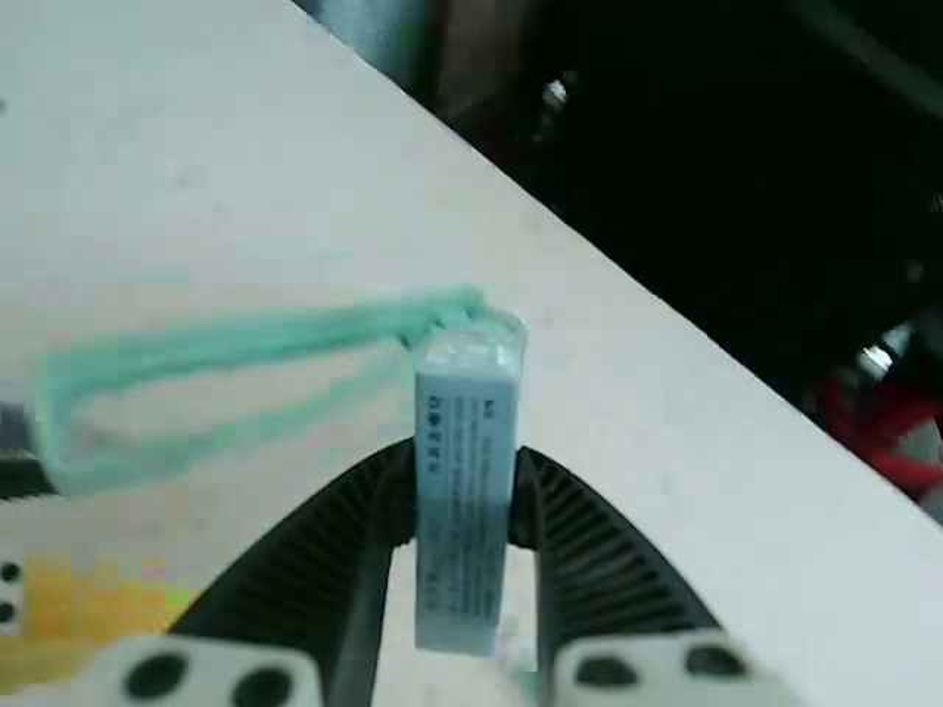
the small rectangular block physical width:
0.018 meters
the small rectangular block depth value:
0.120 meters
